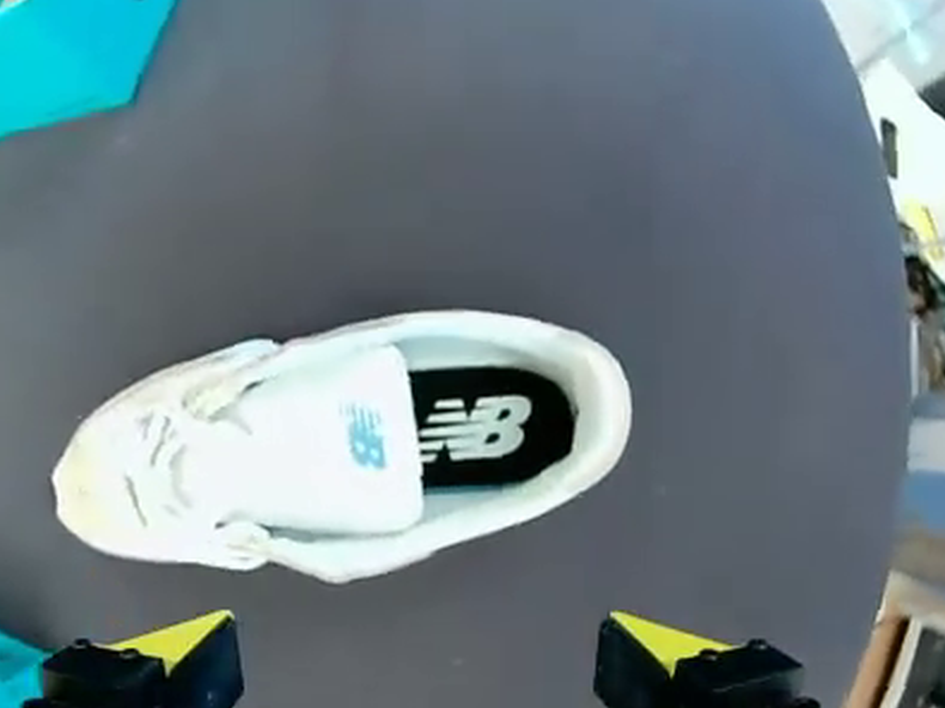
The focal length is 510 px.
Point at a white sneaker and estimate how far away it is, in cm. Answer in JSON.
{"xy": [338, 455], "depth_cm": 18.0}
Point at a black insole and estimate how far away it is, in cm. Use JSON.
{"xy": [498, 424], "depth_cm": 23.0}
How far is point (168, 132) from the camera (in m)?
0.27
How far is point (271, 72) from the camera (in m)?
0.27
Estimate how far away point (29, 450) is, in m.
0.27
